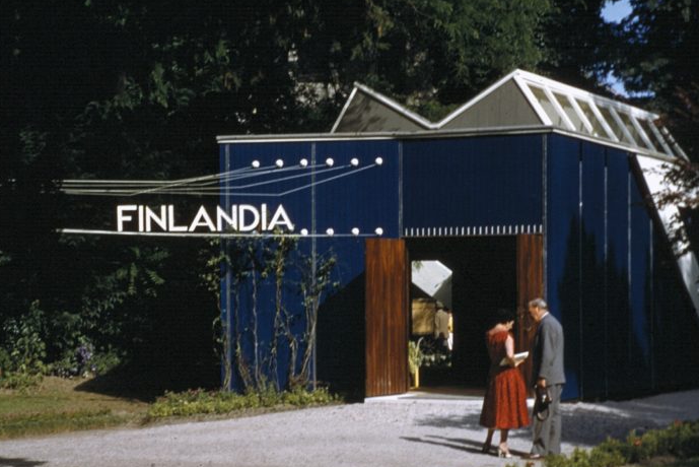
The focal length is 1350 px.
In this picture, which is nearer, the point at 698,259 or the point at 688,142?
the point at 688,142

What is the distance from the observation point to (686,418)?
1889 centimetres

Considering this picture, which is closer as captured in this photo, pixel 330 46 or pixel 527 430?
pixel 527 430

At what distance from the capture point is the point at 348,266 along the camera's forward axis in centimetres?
2229

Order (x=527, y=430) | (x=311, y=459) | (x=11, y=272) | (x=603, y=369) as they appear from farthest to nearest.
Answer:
(x=11, y=272) → (x=603, y=369) → (x=527, y=430) → (x=311, y=459)

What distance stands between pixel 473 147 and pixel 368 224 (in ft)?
7.16

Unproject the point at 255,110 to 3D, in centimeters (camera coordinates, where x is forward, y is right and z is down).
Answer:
(3217, -225, -294)

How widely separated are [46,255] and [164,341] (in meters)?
16.3

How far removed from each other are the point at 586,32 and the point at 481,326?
58.9 ft

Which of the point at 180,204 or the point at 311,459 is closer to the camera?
the point at 311,459

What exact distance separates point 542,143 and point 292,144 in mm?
4317

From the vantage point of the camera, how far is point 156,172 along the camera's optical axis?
28192 millimetres

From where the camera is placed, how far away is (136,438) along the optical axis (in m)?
17.0

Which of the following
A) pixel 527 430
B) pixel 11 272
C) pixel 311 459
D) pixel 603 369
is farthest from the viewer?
pixel 11 272

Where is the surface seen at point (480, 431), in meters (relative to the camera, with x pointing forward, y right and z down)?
(17.39, 1.69, 2.57)

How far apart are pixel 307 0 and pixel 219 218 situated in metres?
7.54

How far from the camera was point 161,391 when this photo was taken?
2509 centimetres

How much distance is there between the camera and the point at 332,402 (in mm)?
21453

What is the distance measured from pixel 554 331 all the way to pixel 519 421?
106 cm

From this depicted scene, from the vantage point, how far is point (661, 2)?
37797mm

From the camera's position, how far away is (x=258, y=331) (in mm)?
22020

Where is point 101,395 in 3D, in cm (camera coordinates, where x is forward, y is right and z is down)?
(2460, -450, 294)

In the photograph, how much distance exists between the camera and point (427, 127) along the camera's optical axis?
24.6 meters
